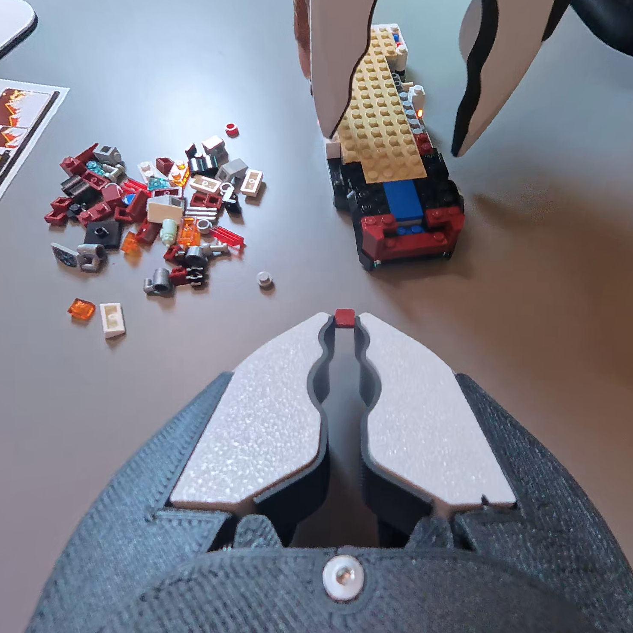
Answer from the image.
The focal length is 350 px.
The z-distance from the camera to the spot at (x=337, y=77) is 0.157 m.
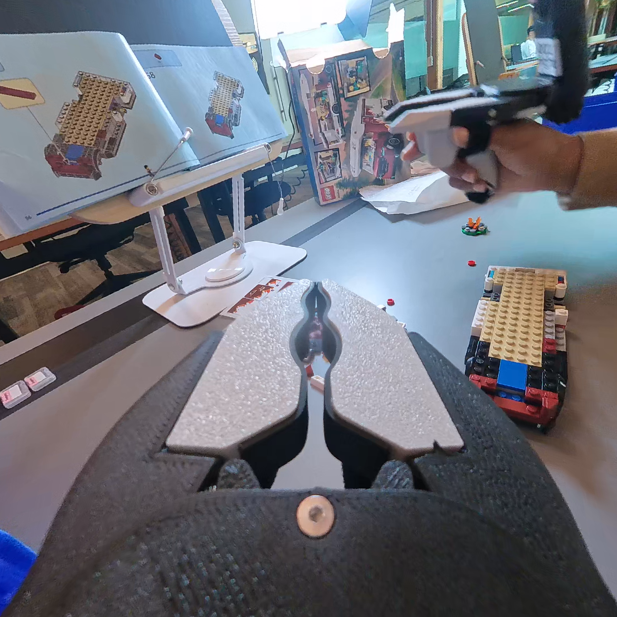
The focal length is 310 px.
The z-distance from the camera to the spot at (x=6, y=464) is 0.268 m.
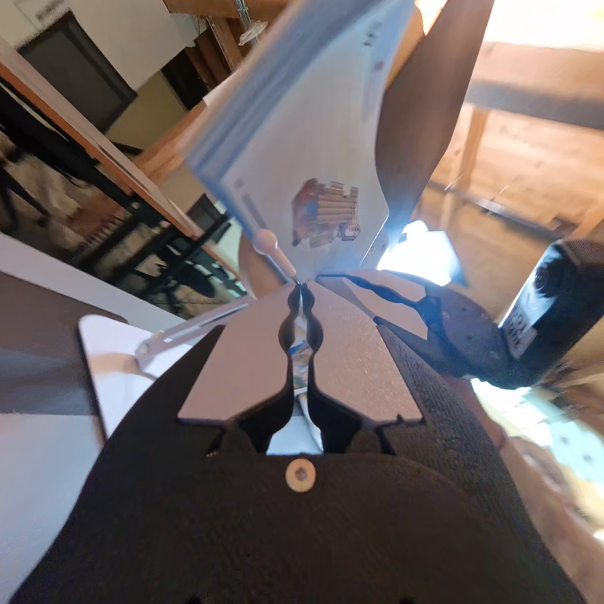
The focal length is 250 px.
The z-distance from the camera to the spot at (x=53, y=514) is 0.122 m.
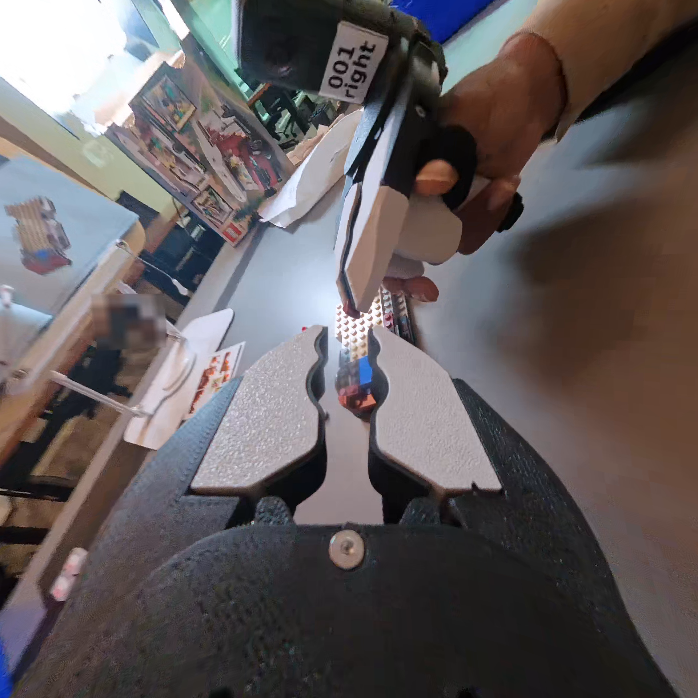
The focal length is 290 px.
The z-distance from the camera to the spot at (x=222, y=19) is 4.815 m.
